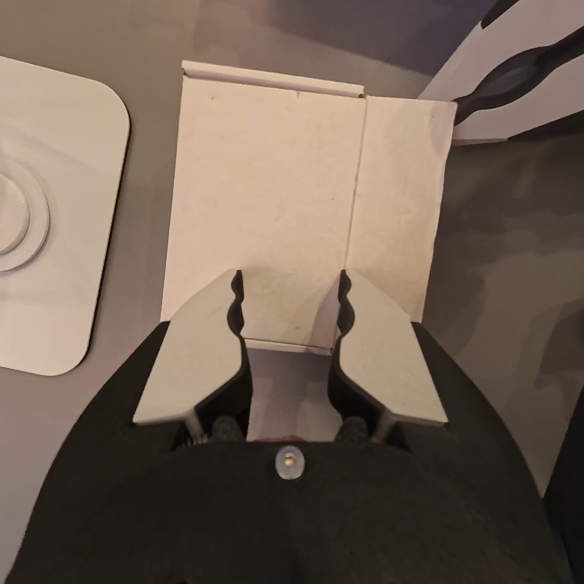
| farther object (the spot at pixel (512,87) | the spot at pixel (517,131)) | the spot at pixel (512,87) |
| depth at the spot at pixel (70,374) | 20 centimeters |
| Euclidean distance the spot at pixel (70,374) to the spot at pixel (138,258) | 11 centimeters |
